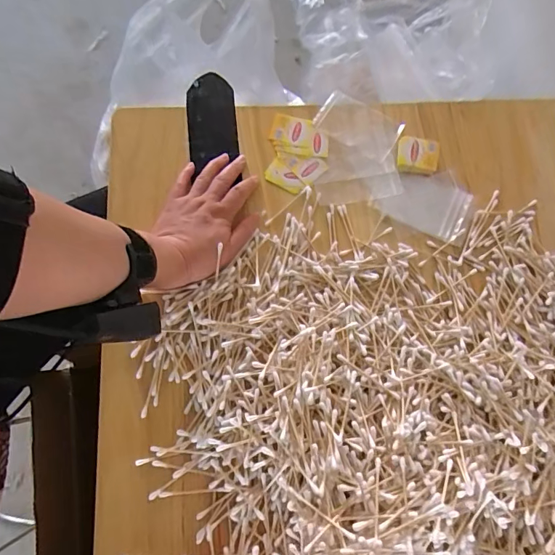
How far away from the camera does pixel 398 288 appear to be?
1.565ft

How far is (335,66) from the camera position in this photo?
3.485 feet

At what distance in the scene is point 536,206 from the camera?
1.692 ft

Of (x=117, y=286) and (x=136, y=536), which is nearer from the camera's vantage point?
(x=117, y=286)

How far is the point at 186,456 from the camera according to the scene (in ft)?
1.41

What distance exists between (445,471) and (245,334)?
22.8 centimetres

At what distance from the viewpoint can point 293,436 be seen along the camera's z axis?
0.40 meters

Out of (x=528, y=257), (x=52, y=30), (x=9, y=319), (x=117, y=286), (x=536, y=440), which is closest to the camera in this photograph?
(x=9, y=319)

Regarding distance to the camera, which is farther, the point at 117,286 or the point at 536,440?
the point at 536,440

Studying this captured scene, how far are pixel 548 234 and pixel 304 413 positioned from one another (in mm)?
369

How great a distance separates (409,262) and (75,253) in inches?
13.90

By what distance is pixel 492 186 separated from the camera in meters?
0.52

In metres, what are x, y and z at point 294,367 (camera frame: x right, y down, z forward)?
(0.017, 0.091, 0.421)

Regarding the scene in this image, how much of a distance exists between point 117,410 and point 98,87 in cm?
99.3

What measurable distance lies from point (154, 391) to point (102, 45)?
1128mm

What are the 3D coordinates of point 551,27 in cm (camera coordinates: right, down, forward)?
(58.0, -53.1, 89.0)

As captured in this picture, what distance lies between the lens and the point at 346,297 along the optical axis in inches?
17.84

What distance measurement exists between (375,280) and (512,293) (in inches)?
6.21

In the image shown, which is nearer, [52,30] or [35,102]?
[35,102]

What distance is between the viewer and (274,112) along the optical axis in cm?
54.7

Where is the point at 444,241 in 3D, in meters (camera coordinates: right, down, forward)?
(0.199, -0.043, 0.502)

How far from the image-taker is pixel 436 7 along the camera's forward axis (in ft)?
3.61

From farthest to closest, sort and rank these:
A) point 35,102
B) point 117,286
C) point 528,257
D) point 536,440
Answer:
point 35,102 > point 528,257 > point 536,440 > point 117,286
